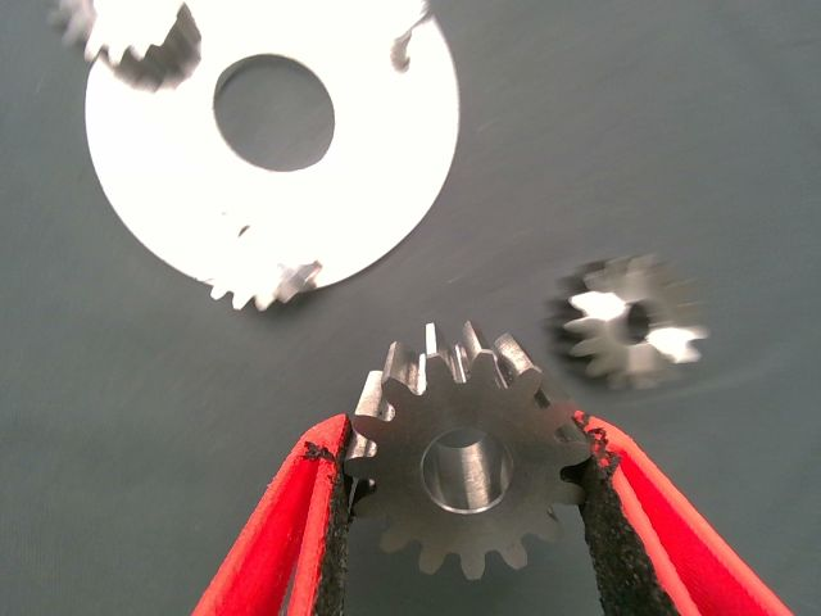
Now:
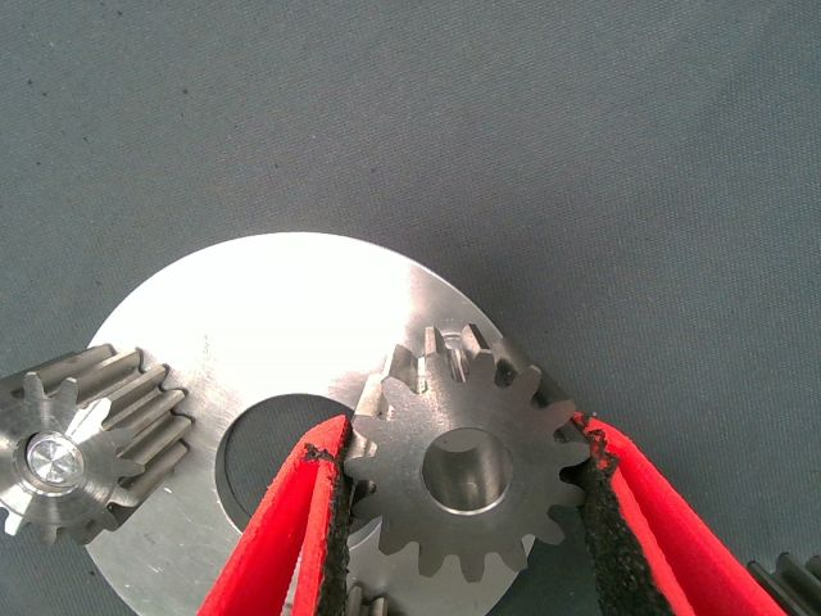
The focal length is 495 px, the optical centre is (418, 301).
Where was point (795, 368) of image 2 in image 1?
[605, 112]
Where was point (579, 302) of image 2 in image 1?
[469, 33]
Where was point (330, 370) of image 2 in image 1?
[299, 24]
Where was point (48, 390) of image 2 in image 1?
out of view
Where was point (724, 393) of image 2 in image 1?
[558, 118]
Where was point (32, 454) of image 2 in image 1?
out of view
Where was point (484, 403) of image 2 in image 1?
moved
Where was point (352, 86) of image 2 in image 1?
out of view
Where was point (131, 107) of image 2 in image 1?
out of view
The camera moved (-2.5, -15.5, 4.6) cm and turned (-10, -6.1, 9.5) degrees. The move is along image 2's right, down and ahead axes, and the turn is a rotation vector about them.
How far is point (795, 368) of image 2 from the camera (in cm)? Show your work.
Match in image 1: (605, 112)
Lens distortion: small
Without the rotation = (605, 112) rotated by (10, 6.1, -9.5) degrees = (642, -46)
Shift in y = -46 - 368 = -414 px
Pixels from centre = -46 - 301 = -347 px
Depth = (focal length × move down - pixels from centre × move ahead) / shift = (495 × (-15.5) - (-347) × 4.6) / (-414) = (-7672.5 - (-1596.2)) / (-414) = -6076.3 / (-414) = 14.7 cm
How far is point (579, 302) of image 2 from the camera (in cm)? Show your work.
Match in image 1: (469, 33)
Lens distortion: small
Without the rotation = (469, 33) rotated by (10, 6.1, -9.5) degrees = (473, -107)
Shift in y = -107 - 302 = -409 px
Pixels from centre = -107 - 301 = -408 px
Depth = (focal length × move down - pixels from centre × move ahead) / shift = (495 × (-15.5) - (-408) × 4.6) / (-409) = (-7672.5 - (-1876.8)) / (-409) = -5795.7 / (-409) = 14.2 cm
